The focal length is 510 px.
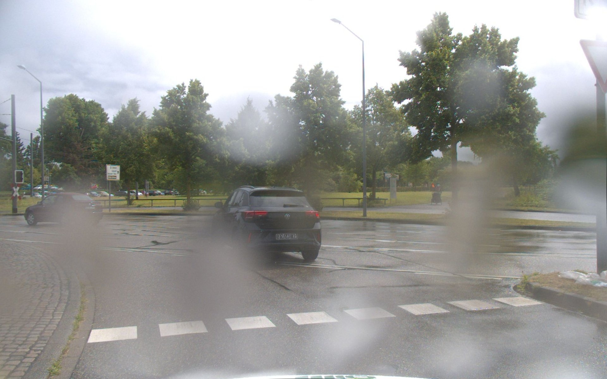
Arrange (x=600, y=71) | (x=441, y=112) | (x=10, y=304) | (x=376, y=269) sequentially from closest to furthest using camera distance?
(x=10, y=304), (x=600, y=71), (x=376, y=269), (x=441, y=112)

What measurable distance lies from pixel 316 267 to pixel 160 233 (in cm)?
1031

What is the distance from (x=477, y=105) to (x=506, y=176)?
3340 centimetres

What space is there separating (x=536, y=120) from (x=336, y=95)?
12632 mm

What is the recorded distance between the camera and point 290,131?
30.9 m

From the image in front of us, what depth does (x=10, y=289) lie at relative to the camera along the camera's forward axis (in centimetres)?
738

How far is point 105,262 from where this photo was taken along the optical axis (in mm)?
10710

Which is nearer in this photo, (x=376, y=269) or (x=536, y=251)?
(x=376, y=269)

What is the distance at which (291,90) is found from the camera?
3171 centimetres

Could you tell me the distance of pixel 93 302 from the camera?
683 centimetres

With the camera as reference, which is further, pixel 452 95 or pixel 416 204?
pixel 416 204

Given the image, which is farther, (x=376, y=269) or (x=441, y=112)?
(x=441, y=112)

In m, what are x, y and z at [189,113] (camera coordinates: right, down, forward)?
(-8.65, -5.06, 37.27)

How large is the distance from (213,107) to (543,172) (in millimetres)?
35695

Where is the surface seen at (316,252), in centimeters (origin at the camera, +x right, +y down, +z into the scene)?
(16, 126, 1023)

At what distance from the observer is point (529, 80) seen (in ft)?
86.0

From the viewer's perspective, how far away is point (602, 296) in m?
6.52

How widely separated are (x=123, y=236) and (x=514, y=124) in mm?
19307

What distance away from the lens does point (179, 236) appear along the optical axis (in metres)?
17.1

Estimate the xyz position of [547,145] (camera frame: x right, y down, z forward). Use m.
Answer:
(25.20, -4.13, 53.83)

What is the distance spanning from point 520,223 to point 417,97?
8388 millimetres

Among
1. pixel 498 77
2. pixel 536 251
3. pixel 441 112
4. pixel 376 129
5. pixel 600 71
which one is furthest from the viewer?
pixel 376 129

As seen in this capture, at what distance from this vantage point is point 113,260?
36.1 ft
